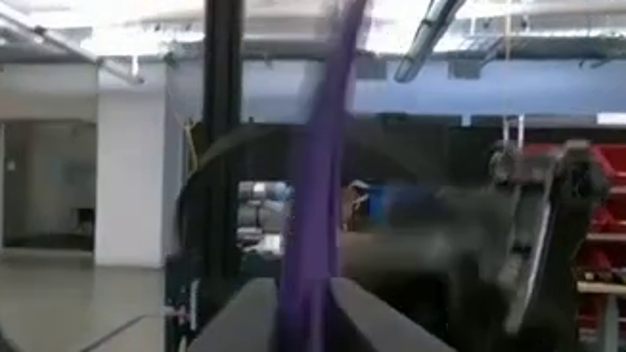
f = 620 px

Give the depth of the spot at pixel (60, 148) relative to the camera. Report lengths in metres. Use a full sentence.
Measured from the camera, the spot at pixel (60, 148) is 5.46 m away.

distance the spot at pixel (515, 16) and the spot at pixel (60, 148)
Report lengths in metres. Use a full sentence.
The distance of the spot at pixel (515, 16) from the spot at pixel (60, 148) is about 3.97 m.

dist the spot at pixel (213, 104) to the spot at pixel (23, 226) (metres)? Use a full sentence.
From the spot at pixel (213, 104) to the spot at pixel (23, 226) it is 5.39 m.

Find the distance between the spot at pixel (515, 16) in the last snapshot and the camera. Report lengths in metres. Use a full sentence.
The spot at pixel (515, 16) in the last snapshot lies at roughly 4.88 m from the camera.

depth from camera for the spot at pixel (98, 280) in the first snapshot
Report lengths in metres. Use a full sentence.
The camera depth at the spot at pixel (98, 280) in the first snapshot is 5.40 m.

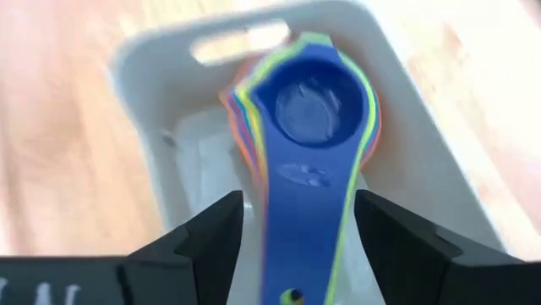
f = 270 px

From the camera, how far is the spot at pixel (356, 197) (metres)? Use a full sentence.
The depth of the spot at pixel (356, 197) is 0.10 m.

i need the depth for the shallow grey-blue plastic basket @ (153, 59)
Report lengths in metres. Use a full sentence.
The camera sees the shallow grey-blue plastic basket @ (153, 59) at a depth of 0.13 m.

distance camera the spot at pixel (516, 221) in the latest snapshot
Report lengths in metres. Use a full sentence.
The distance from the camera to the spot at pixel (516, 221) in the latest snapshot comes out to 0.20 m.

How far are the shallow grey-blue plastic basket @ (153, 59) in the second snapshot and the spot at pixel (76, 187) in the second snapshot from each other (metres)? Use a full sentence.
The shallow grey-blue plastic basket @ (153, 59) in the second snapshot and the spot at pixel (76, 187) in the second snapshot sit about 0.10 m from each other.

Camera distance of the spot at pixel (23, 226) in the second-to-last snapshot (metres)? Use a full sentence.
Relative to the camera, the spot at pixel (23, 226) in the second-to-last snapshot sits at a depth of 5.38 m.

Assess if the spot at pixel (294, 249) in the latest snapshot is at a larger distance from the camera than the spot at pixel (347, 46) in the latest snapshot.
no

